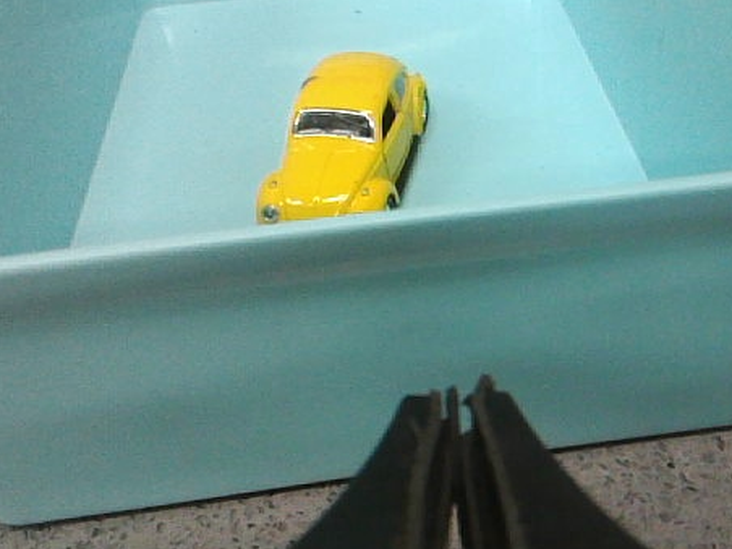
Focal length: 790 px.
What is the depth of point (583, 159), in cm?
32.2
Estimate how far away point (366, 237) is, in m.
0.148
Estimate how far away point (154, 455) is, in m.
0.197
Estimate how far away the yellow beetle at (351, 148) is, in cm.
29.9
